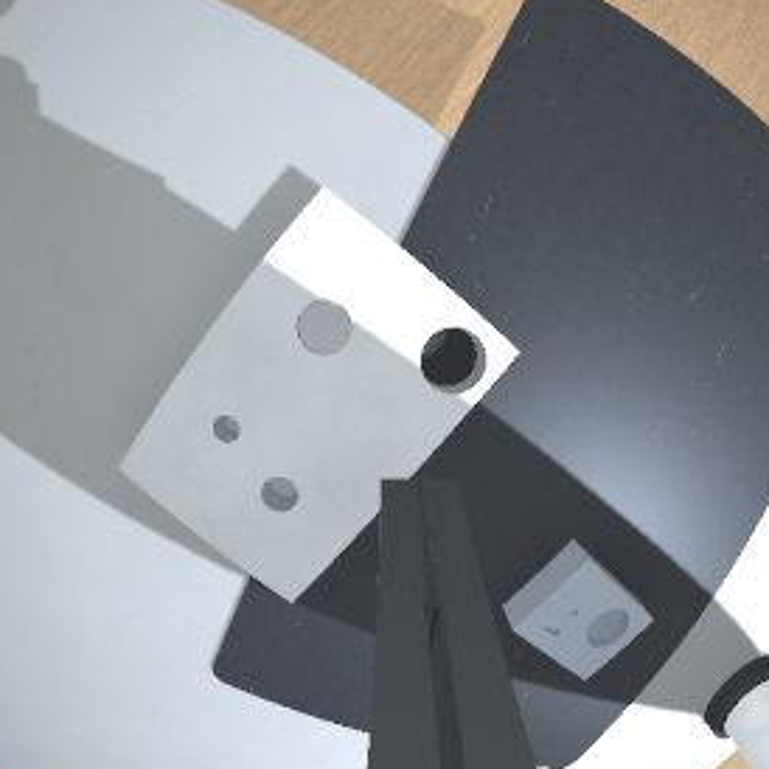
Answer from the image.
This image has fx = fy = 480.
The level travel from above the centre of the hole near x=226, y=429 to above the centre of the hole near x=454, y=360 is 11.1 cm.
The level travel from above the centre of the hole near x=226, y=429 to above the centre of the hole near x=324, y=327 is 6.7 cm.
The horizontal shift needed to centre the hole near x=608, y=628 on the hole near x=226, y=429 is 24.4 cm.
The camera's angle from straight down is 9 degrees.
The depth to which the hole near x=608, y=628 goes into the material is 1.0 cm.
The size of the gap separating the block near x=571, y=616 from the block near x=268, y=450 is 10.6 cm.
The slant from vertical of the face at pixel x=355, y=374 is 90 degrees.
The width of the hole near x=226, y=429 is 1.4 cm.
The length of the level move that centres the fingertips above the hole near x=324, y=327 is 4.7 cm.
